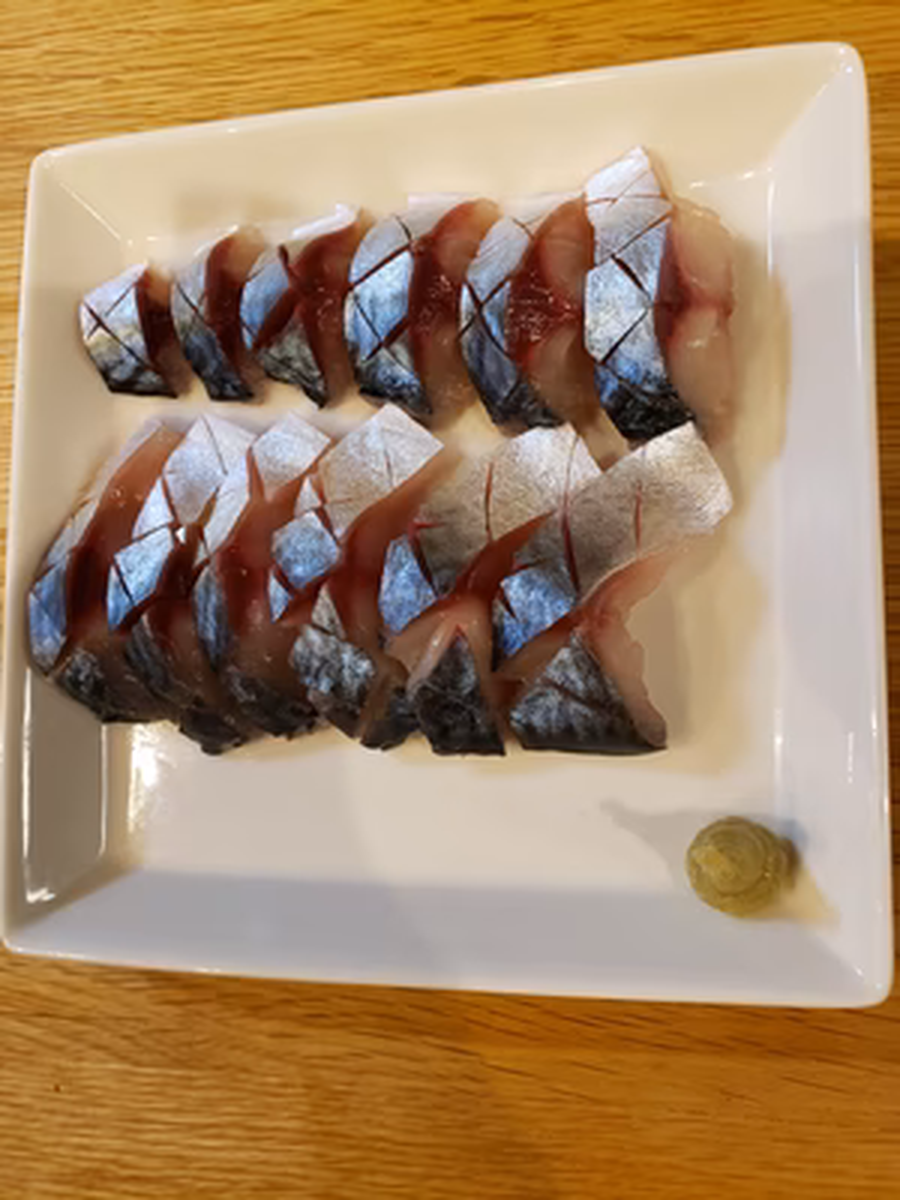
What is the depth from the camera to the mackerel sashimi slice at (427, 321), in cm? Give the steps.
Edge pixels: (464, 201), (435, 426)
Real span across the line of sight ~ 6.2 cm
Span in the image = sqrt((464 - 435)**2 + (426 - 201)**2) = 227 px
Focal length ~ 900 px
Depth = focal length * real span / span in the image = 900 * 6.2 / 227 = 24.6 cm
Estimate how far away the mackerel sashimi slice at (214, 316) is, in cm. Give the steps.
Edge pixels: (226, 235), (221, 400)
Real span across the line of sight ~ 4.8 cm
Span in the image = sqrt((226 - 221)**2 + (400 - 235)**2) = 165 px
Depth = focal length * real span / span in the image = 900 * 4.8 / 165 = 26.2 cm
